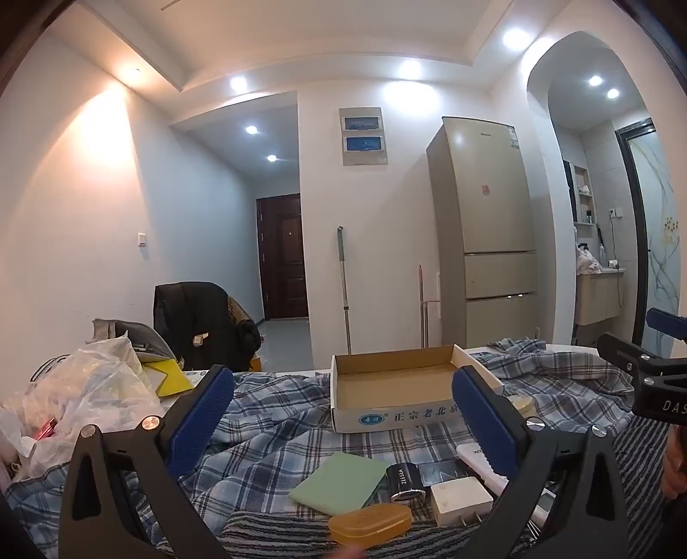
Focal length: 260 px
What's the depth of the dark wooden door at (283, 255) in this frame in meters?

~4.43 m.

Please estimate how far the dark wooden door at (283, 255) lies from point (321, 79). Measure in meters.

~3.11 m.

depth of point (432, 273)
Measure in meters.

~1.79 m.

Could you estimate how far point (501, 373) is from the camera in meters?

~0.40 m.

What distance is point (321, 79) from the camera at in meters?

~1.65 m.

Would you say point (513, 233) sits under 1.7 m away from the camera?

Yes.

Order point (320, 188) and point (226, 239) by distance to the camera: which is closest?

Point (320, 188).

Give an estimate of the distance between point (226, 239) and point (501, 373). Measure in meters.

~3.42 m.

